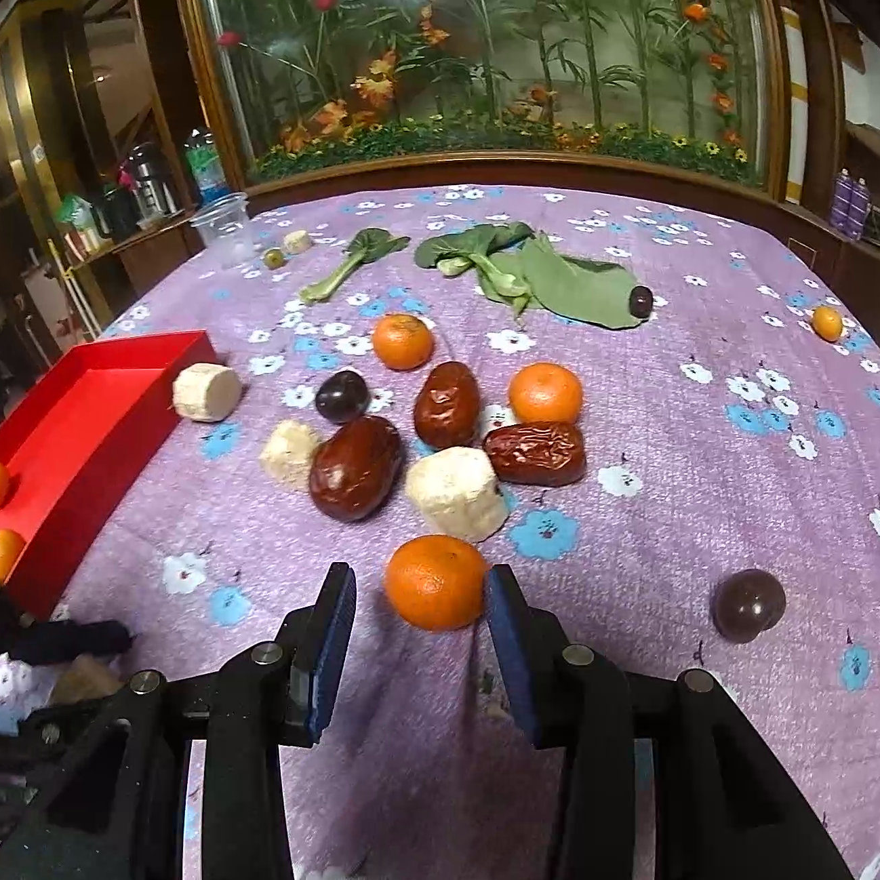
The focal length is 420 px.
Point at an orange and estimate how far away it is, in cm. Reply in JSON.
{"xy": [436, 582], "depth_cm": 12.0}
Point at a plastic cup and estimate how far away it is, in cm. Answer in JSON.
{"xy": [226, 226], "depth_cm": 40.1}
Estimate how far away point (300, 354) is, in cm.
25.7
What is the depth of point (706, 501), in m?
0.148
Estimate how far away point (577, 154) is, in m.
0.866
